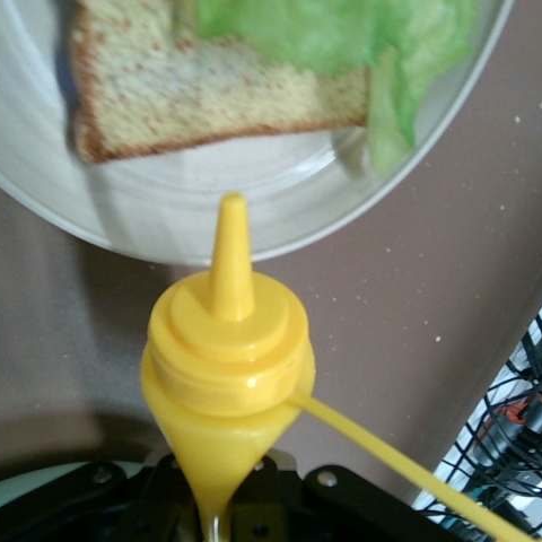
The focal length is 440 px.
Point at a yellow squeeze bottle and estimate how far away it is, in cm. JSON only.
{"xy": [227, 355], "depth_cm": 9.7}
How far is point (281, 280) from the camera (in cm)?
23.7
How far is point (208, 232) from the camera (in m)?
0.172
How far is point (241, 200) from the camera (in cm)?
9.4
